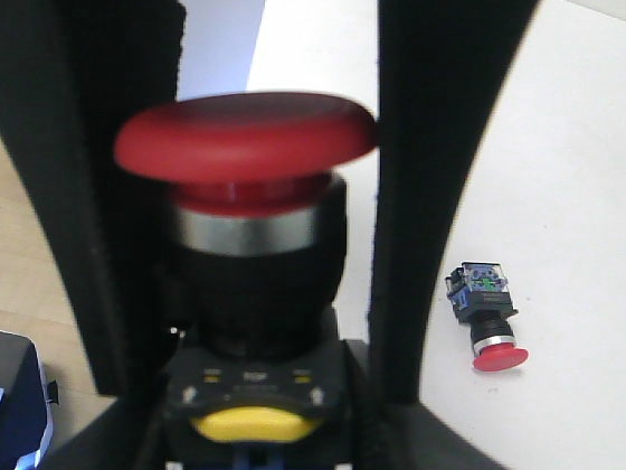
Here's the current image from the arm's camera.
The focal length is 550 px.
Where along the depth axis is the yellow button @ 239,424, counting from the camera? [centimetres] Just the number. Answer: 8.3
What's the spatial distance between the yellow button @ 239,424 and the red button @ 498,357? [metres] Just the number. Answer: 0.348
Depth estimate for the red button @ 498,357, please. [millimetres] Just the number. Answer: 385
